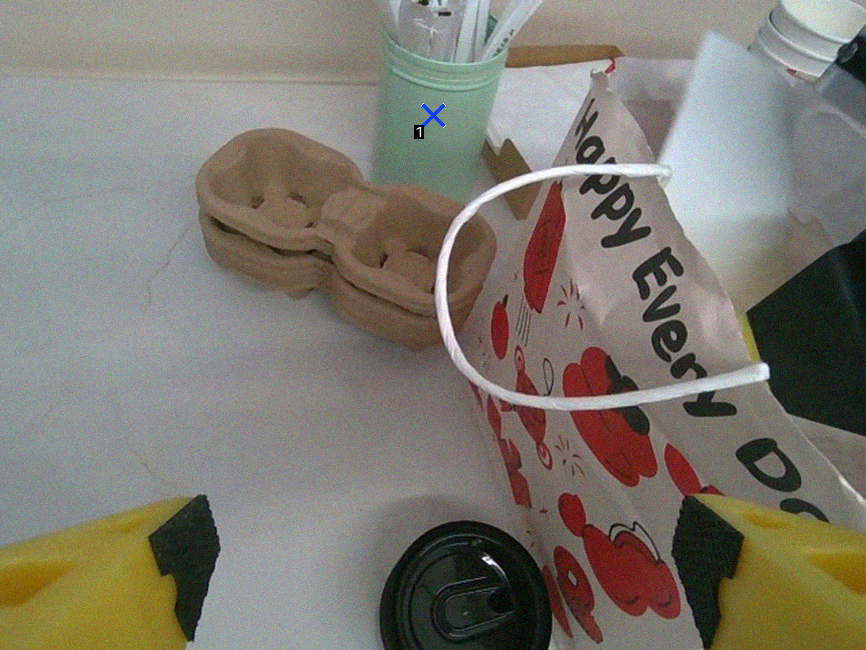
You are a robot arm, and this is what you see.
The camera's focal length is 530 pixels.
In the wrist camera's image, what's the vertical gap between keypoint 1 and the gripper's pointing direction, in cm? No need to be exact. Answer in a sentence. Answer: In the gripper frame, keypoint 1's up/down displacement from the approach line is 4 centimeters up.
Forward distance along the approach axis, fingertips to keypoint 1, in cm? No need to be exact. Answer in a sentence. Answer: The forward distance from the fingertips along the gripper's axis to keypoint 1 is 39 centimeters.
